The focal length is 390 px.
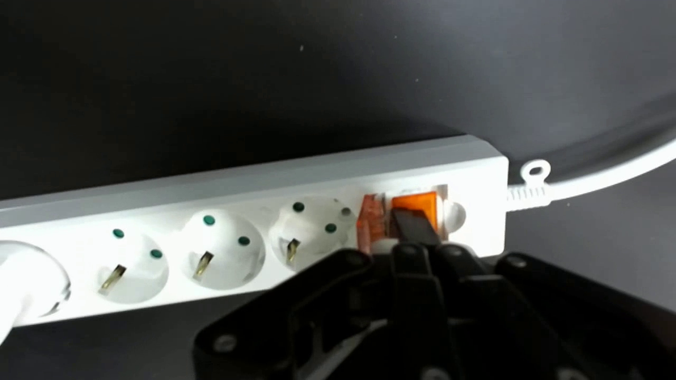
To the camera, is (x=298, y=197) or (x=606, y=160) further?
(x=606, y=160)

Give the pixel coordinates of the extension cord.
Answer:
(482, 211)

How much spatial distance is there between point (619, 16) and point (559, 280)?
136 mm

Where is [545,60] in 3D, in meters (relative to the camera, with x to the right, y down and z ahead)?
(0.094, -0.061, 0.179)

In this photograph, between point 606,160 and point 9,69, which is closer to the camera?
point 9,69

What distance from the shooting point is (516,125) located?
0.623 feet

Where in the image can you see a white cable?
(613, 179)

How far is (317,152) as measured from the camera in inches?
7.41

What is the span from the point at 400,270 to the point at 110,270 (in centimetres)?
13.3

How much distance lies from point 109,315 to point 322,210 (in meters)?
0.146

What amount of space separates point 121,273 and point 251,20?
126 mm

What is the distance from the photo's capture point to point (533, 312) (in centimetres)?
9.1

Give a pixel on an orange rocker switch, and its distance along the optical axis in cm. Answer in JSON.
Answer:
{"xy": [422, 201], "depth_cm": 16.4}

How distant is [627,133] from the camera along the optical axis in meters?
0.196

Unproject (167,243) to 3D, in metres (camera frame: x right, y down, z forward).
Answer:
(-0.074, 0.022, 0.165)

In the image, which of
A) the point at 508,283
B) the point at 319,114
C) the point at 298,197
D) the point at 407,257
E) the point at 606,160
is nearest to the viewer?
the point at 508,283

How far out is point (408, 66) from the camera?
17.6cm

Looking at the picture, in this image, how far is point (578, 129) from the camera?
0.634 ft

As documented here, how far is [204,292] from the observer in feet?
0.566

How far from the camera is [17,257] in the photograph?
0.500ft
